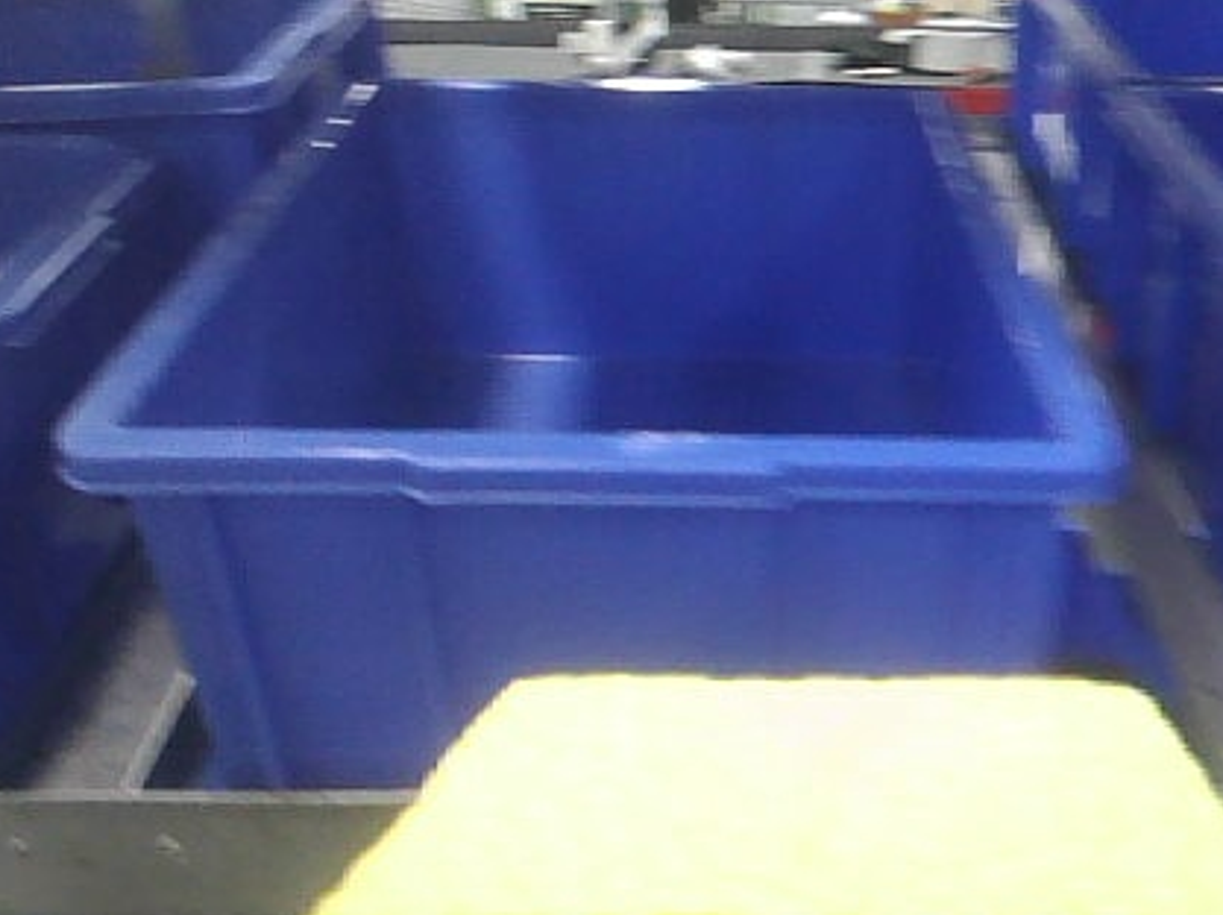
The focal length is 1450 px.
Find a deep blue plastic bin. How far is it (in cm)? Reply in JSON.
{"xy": [549, 376], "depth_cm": 93.4}
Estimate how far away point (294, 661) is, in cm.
54.7
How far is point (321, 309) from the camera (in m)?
0.739
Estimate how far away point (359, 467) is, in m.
0.490
